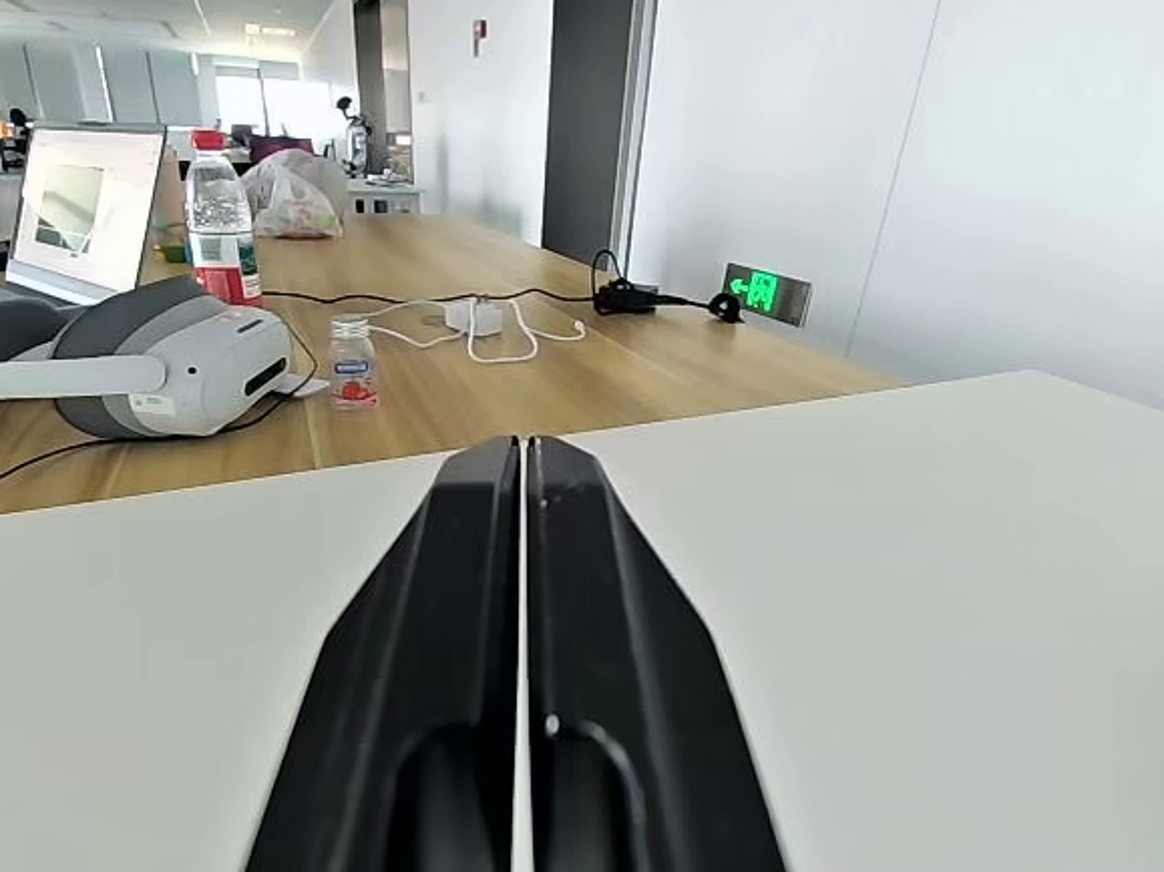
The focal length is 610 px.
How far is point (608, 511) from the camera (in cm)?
7.1
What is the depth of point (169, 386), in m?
0.408
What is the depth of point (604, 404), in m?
0.558
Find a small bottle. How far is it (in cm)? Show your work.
Pixel: (350, 338)
Opposite edges: (353, 316), (353, 408)
Size in the image = 408 − 316 = 92 px
Real size ≈ 7.8 cm
Depth = focal length × real size / size in the image = 610 × 7.8 / 92 = 51.7 cm
